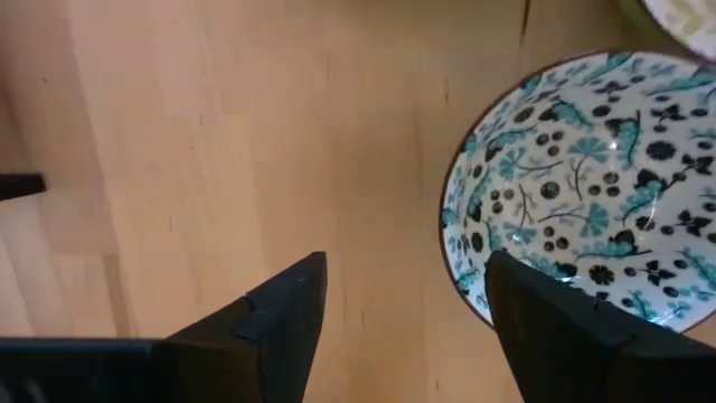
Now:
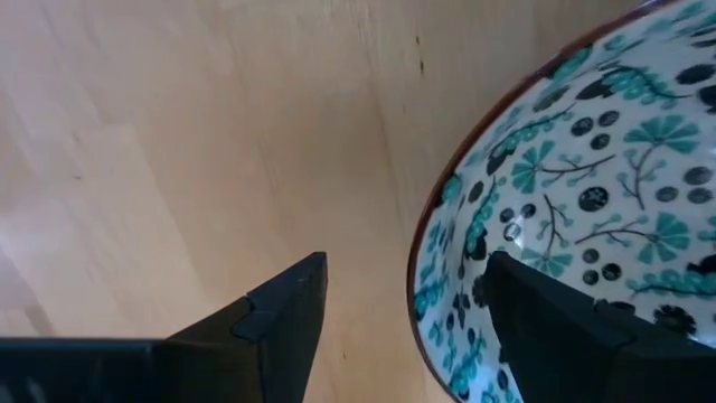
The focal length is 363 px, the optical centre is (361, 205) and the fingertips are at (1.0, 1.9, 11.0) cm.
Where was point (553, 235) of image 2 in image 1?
[524, 214]
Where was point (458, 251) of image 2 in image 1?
[464, 211]
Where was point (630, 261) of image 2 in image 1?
[574, 236]
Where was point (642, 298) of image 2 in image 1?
[582, 261]
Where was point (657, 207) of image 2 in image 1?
[589, 199]
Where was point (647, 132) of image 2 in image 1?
[580, 147]
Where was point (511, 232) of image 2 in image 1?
[497, 208]
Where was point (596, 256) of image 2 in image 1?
[552, 232]
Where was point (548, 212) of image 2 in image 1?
[521, 197]
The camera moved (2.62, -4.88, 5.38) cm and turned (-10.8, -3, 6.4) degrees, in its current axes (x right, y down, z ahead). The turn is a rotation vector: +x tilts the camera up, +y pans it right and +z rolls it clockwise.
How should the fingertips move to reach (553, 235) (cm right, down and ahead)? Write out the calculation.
Same point in image 1: (524, 214)
Lens distortion: small
Corrected for the turn = (524, 214) rotated by (10.8, 3, -6.4) degrees = (547, 124)
Parallax in y = 124 - 235 = -111 px
Pixels from centre = 124 - 205 = -81 px
Depth = (focal length * move down - pixels from centre * move ahead) / parallax = (363 * (-4.88) - (-81) * 5.38) / (-111) = (-1771.44 - (-435.78)) / (-111) = -1335.66 / (-111) = 12.0 cm
Right of the camera = (x - centre x) * depth / focal length = (553 - 361) * 12.0 / 363 = 6.3 cm
Down from the camera = (y - centre y) * depth / focal length = (235 - 205) * 12.0 / 363 = 1.0 cm
From the fingertips = (right, down, depth) - fingertips = (6.3, 1.0, 12.0) - (1.0, 1.9, 11.0) = (5.3, -0.9, 1.0) cm
Would the fingertips close on that exact spot? no
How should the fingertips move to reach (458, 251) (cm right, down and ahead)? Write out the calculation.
Same point in image 1: (464, 211)
Lens distortion: small
Corrected for the turn = (464, 211) rotated by (10.8, 3, -6.4) degrees = (483, 128)
Parallax in y = 128 - 251 = -123 px
Pixels from centre = 128 - 205 = -77 px
Depth = (focal length * move down - pixels from centre * move ahead) / parallax = (363 * (-4.88) - (-77) * 5.38) / (-123) = (-1771.44 - (-414.26)) / (-123) = -1357.18 / (-123) = 11.0 cm
Right of the camera = (x - centre x) * depth / focal length = (458 - 361) * 11.0 / 363 = 2.9 cm
Down from the camera = (y - centre y) * depth / focal length = (251 - 205) * 11.0 / 363 = 1.4 cm
From the fingertips = (right, down, depth) - fingertips = (2.9, 1.4, 11.0) - (1.0, 1.9, 11.0) = (1.9, -0.5, 0.0) cm
Would the fingertips close on that exact spot? yes
